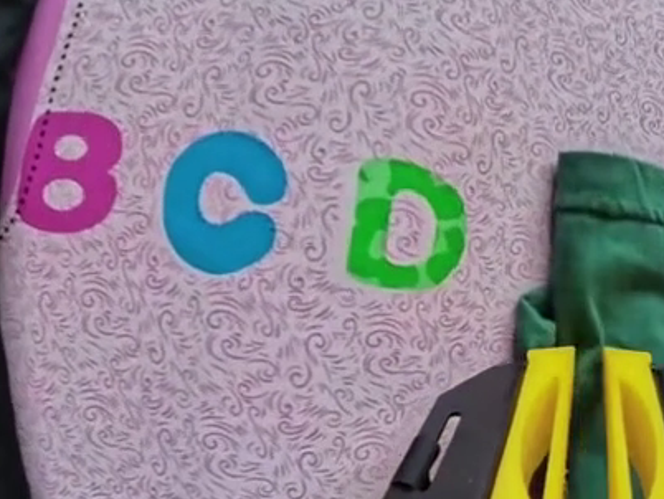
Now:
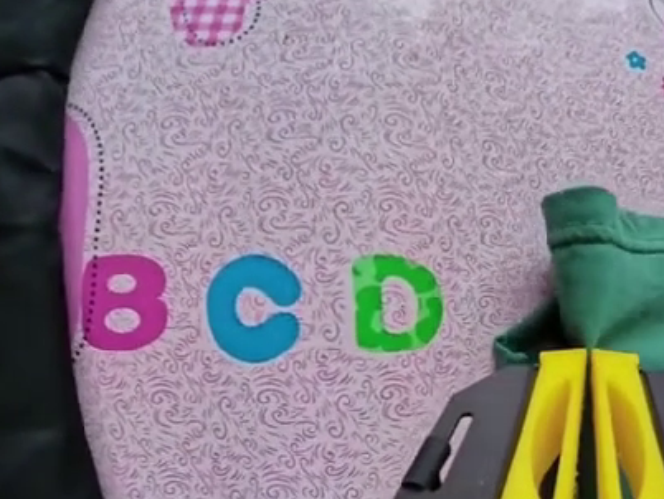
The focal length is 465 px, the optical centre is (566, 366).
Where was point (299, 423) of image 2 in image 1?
[254, 361]
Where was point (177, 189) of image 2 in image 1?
[161, 38]
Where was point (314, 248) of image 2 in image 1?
[314, 135]
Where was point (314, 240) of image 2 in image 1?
[317, 125]
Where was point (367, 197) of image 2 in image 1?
[396, 83]
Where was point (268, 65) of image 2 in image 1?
out of view
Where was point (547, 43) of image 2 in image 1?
out of view
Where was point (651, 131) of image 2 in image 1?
out of view
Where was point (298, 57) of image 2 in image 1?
out of view
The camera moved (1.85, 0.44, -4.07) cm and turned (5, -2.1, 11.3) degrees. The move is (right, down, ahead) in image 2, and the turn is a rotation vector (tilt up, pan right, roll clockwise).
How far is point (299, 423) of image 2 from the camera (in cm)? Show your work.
Same point in image 1: (254, 361)
Lens distortion: too large to triangulate
Depth by eye ≈ 16.5 cm
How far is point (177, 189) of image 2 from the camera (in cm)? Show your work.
Same point in image 1: (161, 38)
Lens distortion: too large to triangulate
Depth by eye ≈ 13.9 cm
